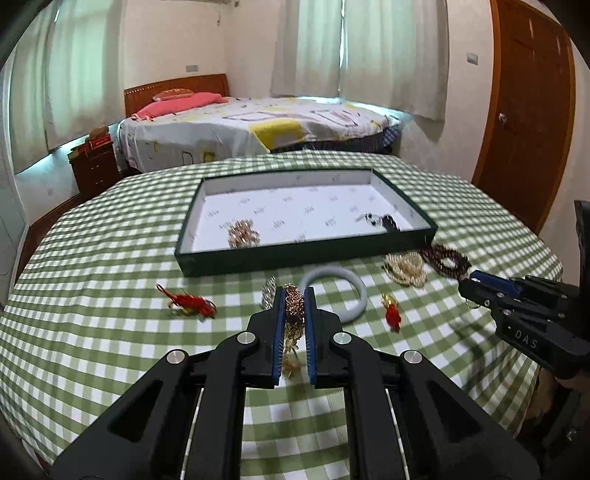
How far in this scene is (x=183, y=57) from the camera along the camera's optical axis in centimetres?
177.8

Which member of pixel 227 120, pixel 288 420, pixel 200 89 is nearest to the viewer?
pixel 288 420

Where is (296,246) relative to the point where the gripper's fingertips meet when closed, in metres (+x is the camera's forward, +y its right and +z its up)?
(0.103, 0.001, 0.026)

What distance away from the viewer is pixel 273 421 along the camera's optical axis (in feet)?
0.41

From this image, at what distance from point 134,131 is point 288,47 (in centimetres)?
155.9

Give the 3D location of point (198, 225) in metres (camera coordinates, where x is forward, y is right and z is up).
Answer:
(0.312, -0.141, 0.019)

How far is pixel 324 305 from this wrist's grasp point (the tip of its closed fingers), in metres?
0.09

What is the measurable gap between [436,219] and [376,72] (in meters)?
1.62

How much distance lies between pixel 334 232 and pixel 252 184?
18.1 cm

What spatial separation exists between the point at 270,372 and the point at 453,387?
6.1 centimetres

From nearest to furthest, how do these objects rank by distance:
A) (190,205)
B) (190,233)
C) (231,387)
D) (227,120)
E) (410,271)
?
(231,387) → (410,271) → (190,233) → (190,205) → (227,120)

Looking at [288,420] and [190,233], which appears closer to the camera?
[288,420]

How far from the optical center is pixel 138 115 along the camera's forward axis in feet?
5.00

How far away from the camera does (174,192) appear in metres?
0.41

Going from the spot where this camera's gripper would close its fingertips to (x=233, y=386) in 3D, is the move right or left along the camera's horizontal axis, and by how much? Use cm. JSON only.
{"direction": "left", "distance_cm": 1.8}

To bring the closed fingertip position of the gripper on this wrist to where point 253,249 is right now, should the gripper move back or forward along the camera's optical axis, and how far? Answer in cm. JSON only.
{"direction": "forward", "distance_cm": 9.5}

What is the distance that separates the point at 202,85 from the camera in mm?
2135

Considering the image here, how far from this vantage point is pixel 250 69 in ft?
6.84

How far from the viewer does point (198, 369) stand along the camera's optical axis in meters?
0.07

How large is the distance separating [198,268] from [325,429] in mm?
196

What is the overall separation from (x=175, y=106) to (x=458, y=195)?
2206 millimetres

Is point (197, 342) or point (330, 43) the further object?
point (330, 43)

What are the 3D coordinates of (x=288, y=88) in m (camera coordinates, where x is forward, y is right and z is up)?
(1.864, -0.067, 1.443)

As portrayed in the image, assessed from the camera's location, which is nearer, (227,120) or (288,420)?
(288,420)

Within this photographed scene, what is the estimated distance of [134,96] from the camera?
1.54m

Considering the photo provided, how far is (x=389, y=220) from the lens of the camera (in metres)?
0.31

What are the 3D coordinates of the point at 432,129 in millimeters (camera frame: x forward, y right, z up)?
(1372, 1057, 839)
